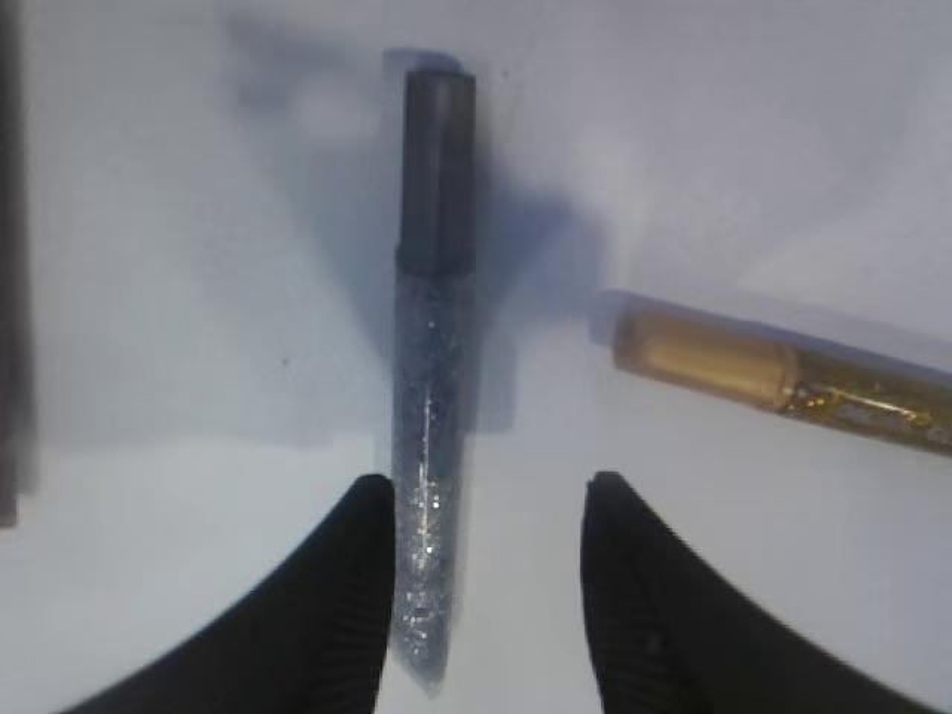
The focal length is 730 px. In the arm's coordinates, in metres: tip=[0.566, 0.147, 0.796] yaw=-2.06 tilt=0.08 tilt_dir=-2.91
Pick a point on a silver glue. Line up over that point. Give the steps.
Silver glue: at (429, 448)
Where the gripper would land: (480, 426)
Offset right in the image: about -0.010 m
Offset up in the image: about 0.000 m
Image right, in the arm's axes = (cos(yaw), sin(yaw)) = (cos(-2.06), sin(-2.06)) = (-0.470, -0.883)
Image up, in the arm's axes = (-sin(yaw), cos(yaw)) = (0.883, -0.470)
Move = offset right * image right + offset up * image up = -0.010 * (-0.470, -0.883) + 0.000 * (0.883, -0.470) = (0.005, 0.009) m
New position = tip + move = (0.566, 0.147) + (0.005, 0.009) = (0.571, 0.156) m
Length of the move = sqrt(0.005^2 + 0.009^2) = 0.010 m
Lined up before moving (within 0.02 m)? 0.010 < 0.02, so yes
